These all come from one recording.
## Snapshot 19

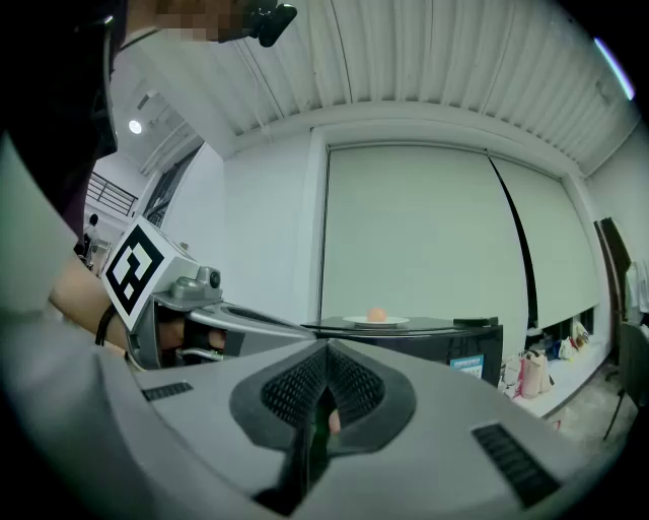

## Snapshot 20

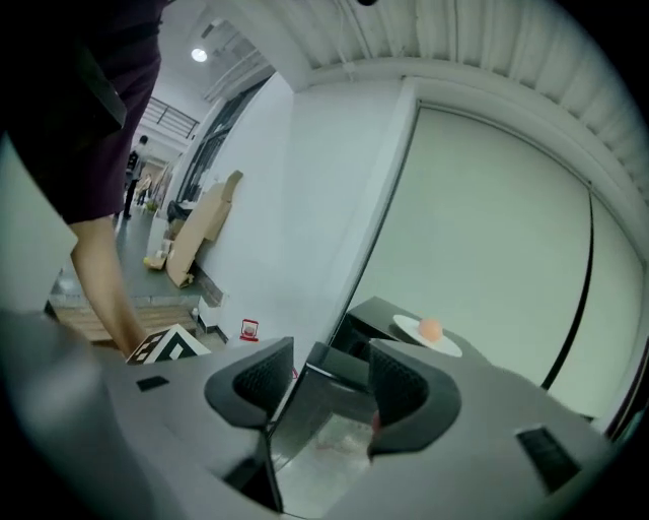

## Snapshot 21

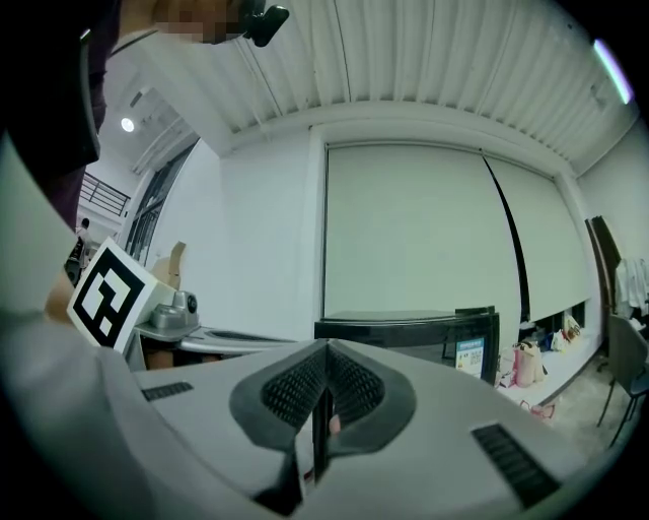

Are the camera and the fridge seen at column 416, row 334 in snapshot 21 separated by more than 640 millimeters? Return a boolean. false
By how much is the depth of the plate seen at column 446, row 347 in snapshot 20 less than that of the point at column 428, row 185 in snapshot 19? 817 millimeters
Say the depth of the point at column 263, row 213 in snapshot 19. approx. 1047 millimeters
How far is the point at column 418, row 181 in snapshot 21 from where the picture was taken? approx. 1102 millimeters
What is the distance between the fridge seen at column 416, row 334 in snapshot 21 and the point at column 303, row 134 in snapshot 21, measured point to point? approx. 1706 millimeters
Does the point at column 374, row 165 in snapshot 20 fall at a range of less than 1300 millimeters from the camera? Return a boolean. true
